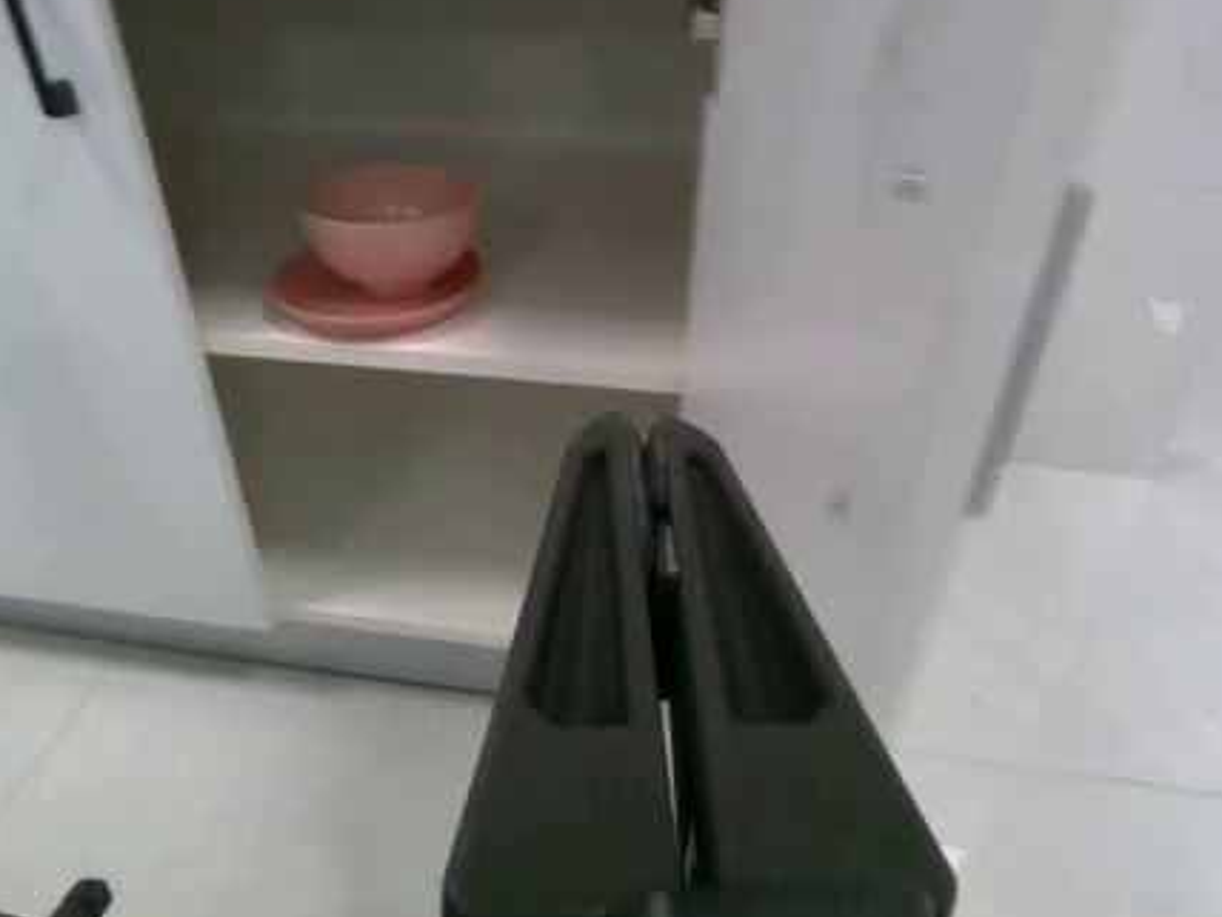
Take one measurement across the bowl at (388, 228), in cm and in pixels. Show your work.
Physical span ≈ 12.4 cm
Edges: (306, 228), (472, 228)
Span in the image = 472 - 306 = 166 px
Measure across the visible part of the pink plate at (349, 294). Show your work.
Physical span ≈ 16.0 cm
Edges: (272, 293), (475, 296)
Span in the image = √((475 - 272)² + (296 - 293)²) = 203 px
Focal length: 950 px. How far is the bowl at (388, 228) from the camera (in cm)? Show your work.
Depth = focal length × physical span / span in the image = 950 × 12.4 / 166 = 71.0 cm
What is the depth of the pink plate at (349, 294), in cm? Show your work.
Depth = focal length × physical span / span in the image = 950 × 16.0 / 203 = 74.9 cm
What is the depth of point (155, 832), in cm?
83.2
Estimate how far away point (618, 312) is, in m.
0.726
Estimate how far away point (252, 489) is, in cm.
99.7
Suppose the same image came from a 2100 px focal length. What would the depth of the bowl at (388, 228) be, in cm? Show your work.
Depth = focal length × physical span / span in the image = 2100 × 12.4 / 166 = 156.9 cm
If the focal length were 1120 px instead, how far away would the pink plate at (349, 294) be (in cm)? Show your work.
Depth = focal length × physical span / span in the image = 1120 × 16.0 / 203 = 88.3 cm
